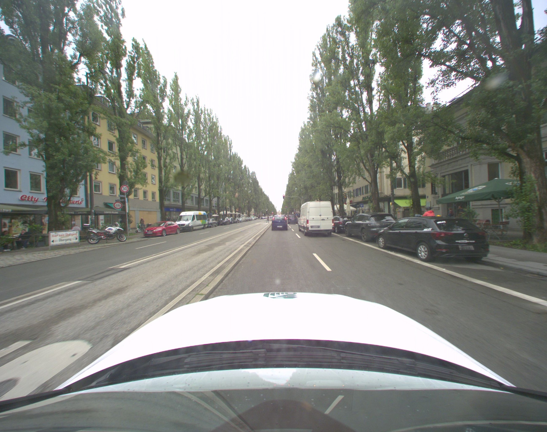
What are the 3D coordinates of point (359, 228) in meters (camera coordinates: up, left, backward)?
(-0.83, -4.91, -12.22)

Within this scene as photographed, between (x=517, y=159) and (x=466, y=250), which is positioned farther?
(x=517, y=159)

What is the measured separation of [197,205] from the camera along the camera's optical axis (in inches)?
2001

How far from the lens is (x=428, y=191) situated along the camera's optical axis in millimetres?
22345

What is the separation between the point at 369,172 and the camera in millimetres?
21393

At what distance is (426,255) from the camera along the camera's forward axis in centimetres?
640

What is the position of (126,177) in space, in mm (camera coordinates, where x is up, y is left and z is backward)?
(3641, 15139, -20480)

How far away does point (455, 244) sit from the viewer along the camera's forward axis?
598cm

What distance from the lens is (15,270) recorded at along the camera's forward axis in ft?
23.1

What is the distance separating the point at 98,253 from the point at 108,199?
834 inches

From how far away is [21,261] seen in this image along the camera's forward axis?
29.6ft

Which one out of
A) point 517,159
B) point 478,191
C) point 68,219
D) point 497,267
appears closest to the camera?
point 497,267

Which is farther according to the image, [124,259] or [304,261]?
[124,259]

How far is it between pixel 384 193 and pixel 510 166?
24.4 metres

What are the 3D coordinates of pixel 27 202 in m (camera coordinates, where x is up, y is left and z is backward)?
(1.05, 22.17, -18.17)

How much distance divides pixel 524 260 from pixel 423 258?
103 inches

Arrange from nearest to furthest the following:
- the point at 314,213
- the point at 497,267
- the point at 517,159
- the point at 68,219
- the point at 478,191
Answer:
the point at 497,267 → the point at 517,159 → the point at 478,191 → the point at 314,213 → the point at 68,219

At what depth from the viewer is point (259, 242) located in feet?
39.0

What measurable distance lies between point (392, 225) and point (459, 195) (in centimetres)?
514

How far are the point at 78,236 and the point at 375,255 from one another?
55.1ft

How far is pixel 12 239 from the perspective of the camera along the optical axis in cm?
1175

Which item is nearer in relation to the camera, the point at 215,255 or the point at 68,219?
the point at 215,255

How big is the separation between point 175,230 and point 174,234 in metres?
0.59
